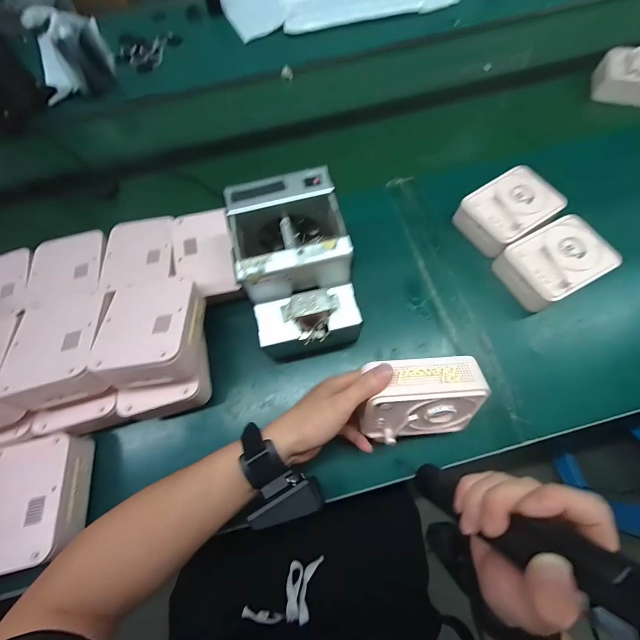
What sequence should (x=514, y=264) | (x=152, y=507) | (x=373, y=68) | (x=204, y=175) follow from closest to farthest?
(x=152, y=507), (x=514, y=264), (x=204, y=175), (x=373, y=68)

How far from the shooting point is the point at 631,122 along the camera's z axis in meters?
0.549

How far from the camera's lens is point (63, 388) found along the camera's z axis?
323mm

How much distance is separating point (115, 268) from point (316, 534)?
0.474 metres

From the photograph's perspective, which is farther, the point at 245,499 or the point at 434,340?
the point at 434,340

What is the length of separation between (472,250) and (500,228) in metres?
0.050

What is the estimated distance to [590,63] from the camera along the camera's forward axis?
0.621m

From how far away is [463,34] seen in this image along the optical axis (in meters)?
0.678

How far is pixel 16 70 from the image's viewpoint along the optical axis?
61.4 cm

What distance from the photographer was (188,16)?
813 mm

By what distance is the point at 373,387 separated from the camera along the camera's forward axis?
292 millimetres

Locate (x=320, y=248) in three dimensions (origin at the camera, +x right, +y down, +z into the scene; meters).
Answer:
(0.001, -0.076, 0.316)

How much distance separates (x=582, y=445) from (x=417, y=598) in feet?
2.711

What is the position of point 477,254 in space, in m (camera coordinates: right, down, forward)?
(0.247, -0.102, 0.470)

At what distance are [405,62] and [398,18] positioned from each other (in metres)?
0.106

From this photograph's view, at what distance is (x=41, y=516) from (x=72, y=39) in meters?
0.834

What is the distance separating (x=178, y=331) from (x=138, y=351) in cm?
4.3

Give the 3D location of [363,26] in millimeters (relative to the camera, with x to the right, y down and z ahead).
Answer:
(105, -711, 727)

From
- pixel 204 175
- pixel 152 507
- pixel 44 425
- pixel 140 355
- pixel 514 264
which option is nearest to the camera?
pixel 152 507

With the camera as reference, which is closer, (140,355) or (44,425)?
(140,355)

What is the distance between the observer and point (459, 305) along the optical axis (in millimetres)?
443

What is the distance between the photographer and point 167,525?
0.268 m

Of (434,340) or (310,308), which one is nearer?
(310,308)
